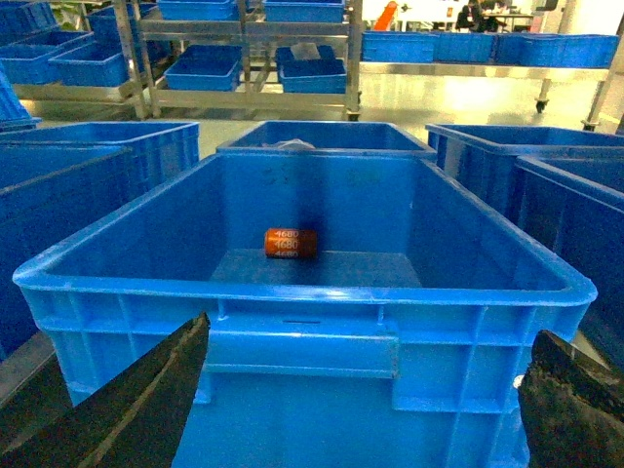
How far from the spot at pixel (416, 224) is the spot at pixel (289, 346)?
[A] 7.6 inches
[B] 16.5 inches
[C] 11.2 inches
[D] 5.1 inches
Answer:
B
the depth at the spot at pixel (347, 329)?
[A] 14.5 inches
[B] 8.1 inches
Answer:
B
The spot at pixel (315, 138) from the spot at pixel (302, 293), distance?
[A] 63.8 inches
[B] 34.9 inches
Answer:
B
